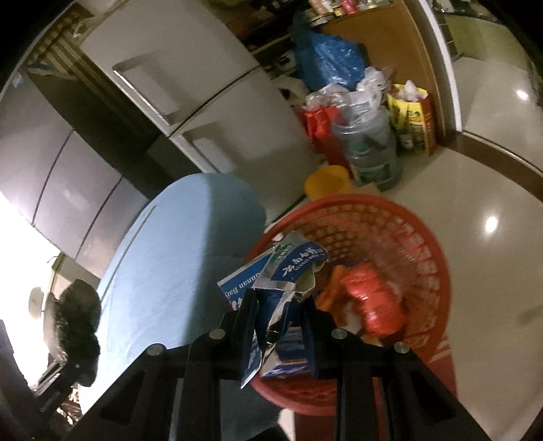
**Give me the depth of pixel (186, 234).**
approximately 0.316 m

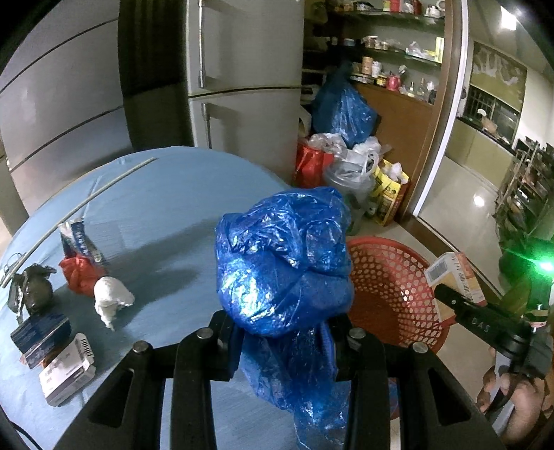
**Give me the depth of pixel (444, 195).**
approximately 1.655 m

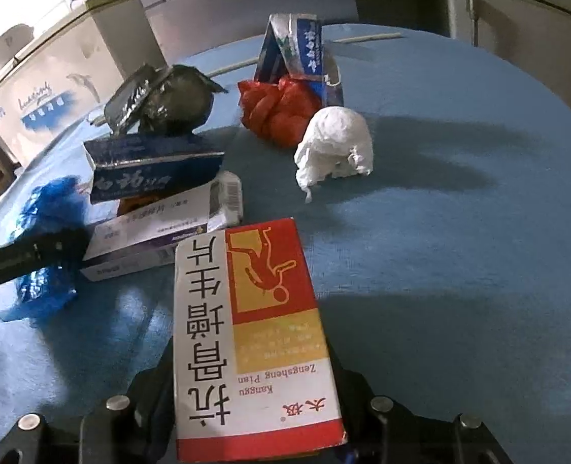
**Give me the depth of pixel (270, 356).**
approximately 0.082 m

